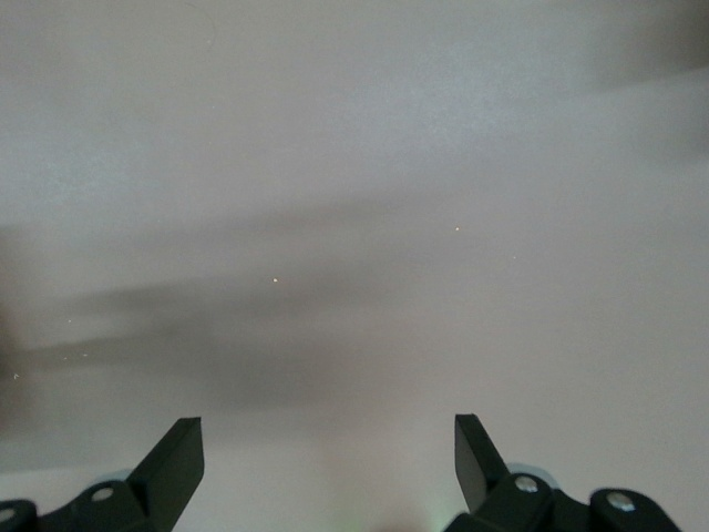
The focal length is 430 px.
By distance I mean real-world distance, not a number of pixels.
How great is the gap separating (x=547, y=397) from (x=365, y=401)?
0.254m

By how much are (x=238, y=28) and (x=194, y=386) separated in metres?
0.479

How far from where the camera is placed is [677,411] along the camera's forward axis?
0.582 meters

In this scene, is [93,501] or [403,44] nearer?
[93,501]

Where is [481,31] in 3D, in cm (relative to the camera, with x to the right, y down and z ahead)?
(13.9, -26.5, 47.8)

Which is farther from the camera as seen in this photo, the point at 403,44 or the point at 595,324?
the point at 595,324

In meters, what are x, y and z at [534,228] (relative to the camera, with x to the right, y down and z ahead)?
(0.220, -0.048, 0.531)

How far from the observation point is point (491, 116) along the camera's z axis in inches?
19.71

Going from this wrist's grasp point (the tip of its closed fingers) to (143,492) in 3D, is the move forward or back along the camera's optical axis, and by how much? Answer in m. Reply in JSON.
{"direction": "back", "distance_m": 0.050}

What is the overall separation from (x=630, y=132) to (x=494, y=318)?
273 mm

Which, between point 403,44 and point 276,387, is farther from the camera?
point 276,387

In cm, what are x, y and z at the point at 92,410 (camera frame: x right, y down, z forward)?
(-40.2, 21.7, 64.5)

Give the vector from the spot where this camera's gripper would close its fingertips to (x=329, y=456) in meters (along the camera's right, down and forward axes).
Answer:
(-0.030, 0.221, 0.474)

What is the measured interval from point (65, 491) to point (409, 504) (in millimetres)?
553

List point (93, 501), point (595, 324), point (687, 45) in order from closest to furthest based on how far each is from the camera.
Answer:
point (93, 501) < point (687, 45) < point (595, 324)

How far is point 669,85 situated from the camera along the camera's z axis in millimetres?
479

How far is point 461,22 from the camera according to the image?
1.566 feet

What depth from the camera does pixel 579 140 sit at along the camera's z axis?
0.501 metres

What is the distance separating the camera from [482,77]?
490mm

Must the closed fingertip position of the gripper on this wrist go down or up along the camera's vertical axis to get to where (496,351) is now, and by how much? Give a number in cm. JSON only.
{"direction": "down", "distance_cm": 5.4}

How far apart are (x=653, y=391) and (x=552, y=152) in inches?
14.05

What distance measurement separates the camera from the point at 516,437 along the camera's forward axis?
1.997ft

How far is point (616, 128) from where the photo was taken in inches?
19.46

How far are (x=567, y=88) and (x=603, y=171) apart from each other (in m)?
0.107

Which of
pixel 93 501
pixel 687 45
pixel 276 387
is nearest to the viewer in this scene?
pixel 93 501

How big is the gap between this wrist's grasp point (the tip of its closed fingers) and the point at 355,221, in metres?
0.398

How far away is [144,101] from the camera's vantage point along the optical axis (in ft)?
1.710
